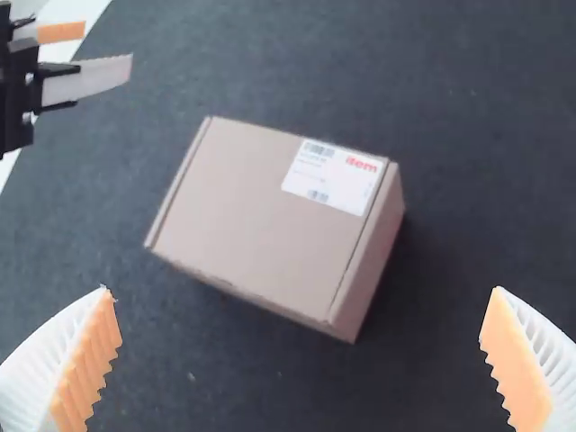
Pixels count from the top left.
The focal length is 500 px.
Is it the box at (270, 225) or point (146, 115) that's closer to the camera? box at (270, 225)
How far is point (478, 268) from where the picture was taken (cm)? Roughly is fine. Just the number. 40
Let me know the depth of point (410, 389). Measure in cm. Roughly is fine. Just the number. 38
